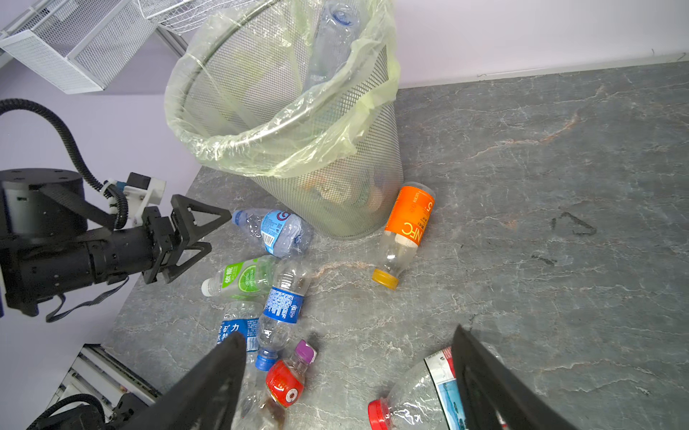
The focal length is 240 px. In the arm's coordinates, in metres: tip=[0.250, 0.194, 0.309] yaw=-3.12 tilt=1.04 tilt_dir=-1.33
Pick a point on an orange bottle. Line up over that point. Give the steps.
Orange bottle: at (407, 221)
Where the gripper would land: (422, 355)
Offset right in the picture ≈ 0.012 m (measured parallel to the ground, though from here the point appears left of the landing spot)
Offset up in the picture ≈ 0.164 m
Picture right, in the arm's axes = (cos(yaw), sin(yaw)) = (cos(-3.12), sin(-3.12)) = (-1.000, -0.022)
Picture up, in the arm's axes = (-sin(yaw), cos(yaw)) = (0.022, -1.000)
Move = offset right × picture right + offset up × picture up = 0.012 × (-1.000, -0.022) + 0.164 × (0.022, -1.000) = (-0.008, -0.164) m
Goal = tip + move = (0.250, 0.194) + (-0.008, -0.164) = (0.242, 0.030) m
Distance to move = √((-0.008)² + (-0.164)²) = 0.164 m
Lined up before the move (within 0.02 m)? 0.164 ≥ 0.02, so no
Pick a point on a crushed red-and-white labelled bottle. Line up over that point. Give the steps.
Crushed red-and-white labelled bottle: at (285, 378)
Where the gripper would land: (422, 355)
Offset right in the picture ≈ -0.184 m
Offset up in the picture ≈ -0.025 m
Picture right, in the arm's axes = (cos(yaw), sin(yaw)) = (cos(-3.12), sin(-3.12)) = (-1.000, -0.022)
Picture up, in the arm's axes = (-sin(yaw), cos(yaw)) = (0.022, -1.000)
Move = offset right × picture right + offset up × picture up = -0.184 × (-1.000, -0.022) + (-0.025) × (0.022, -1.000) = (0.183, 0.029) m
Goal = tip + move = (0.250, 0.194) + (0.183, 0.029) = (0.433, 0.223) m
Distance to move = √(0.183² + 0.029²) = 0.185 m
Lined up before the move (within 0.02 m)? 0.185 ≥ 0.02, so no
